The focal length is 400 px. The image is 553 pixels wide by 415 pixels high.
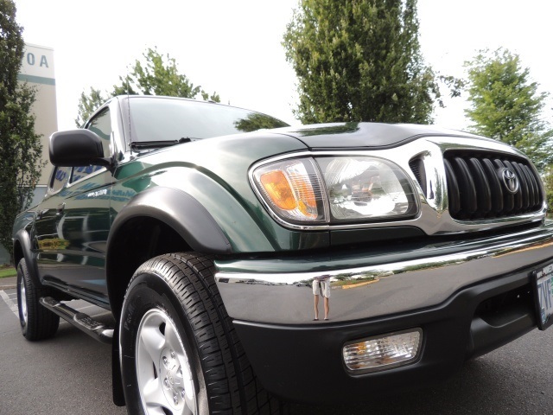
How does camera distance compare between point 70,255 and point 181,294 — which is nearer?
point 181,294

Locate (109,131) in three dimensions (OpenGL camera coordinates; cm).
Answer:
(-99, 45, -240)

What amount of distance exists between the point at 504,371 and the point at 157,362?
190cm

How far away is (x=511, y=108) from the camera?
23.0m

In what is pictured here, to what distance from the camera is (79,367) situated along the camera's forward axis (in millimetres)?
2906

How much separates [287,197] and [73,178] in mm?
2412

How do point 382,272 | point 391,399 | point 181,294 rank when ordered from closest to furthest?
point 382,272, point 181,294, point 391,399

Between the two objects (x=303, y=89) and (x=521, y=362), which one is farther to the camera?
(x=303, y=89)

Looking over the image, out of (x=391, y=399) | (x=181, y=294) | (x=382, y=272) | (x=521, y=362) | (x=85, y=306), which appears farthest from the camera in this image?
(x=85, y=306)

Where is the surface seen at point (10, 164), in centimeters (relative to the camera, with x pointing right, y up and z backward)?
(-738, 119, -1123)

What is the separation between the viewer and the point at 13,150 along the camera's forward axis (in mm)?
11219

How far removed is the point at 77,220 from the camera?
98.7 inches

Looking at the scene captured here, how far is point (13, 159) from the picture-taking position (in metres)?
11.3

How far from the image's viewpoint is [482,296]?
1.18m

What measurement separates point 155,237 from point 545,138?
1037 inches

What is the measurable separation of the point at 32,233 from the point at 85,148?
2054 millimetres

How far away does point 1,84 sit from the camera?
35.9 feet

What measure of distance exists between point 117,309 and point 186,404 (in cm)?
79

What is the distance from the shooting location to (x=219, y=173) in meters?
1.33

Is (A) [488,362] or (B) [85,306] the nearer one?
(A) [488,362]

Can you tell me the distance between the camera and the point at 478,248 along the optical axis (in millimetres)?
1230

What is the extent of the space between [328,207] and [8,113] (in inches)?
496

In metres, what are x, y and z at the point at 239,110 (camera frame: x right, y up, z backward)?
(-0.27, 0.72, -2.98)
